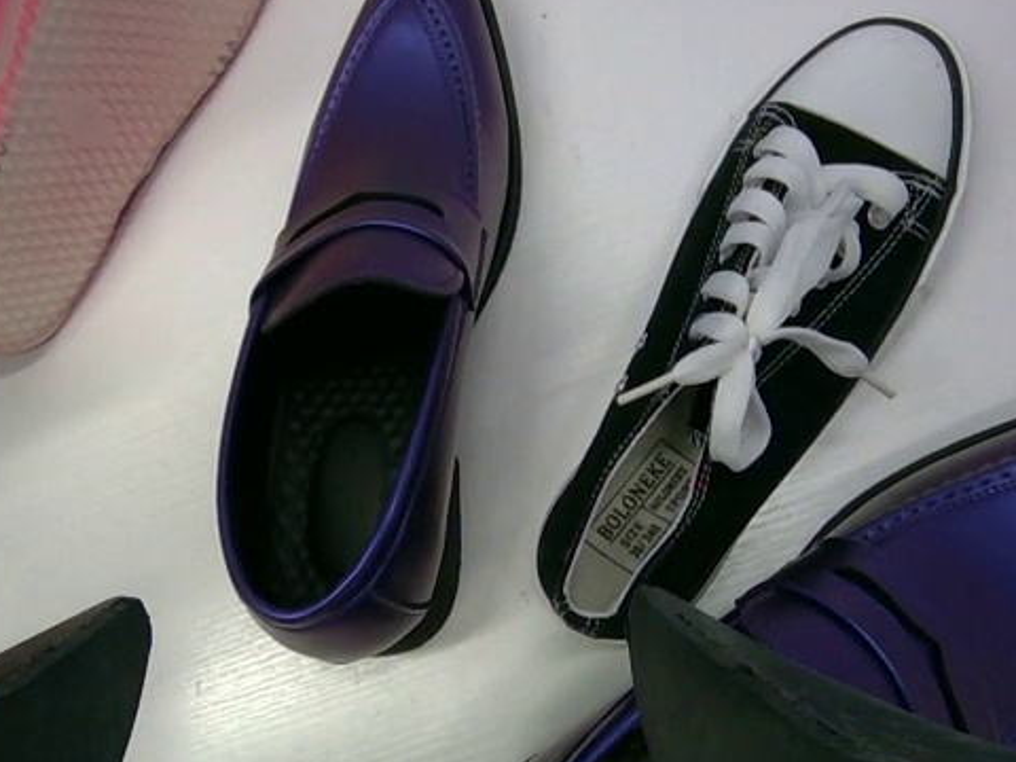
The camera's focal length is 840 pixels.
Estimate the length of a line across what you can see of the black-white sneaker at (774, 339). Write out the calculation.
Physical size ≈ 8.4 cm
Endpoints: (663, 286), (883, 391)
Apparent size = √((883 − 663)² + (391 − 286)²) = 244 px
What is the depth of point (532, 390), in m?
0.353
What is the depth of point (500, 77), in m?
0.342
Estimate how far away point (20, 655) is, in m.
0.111
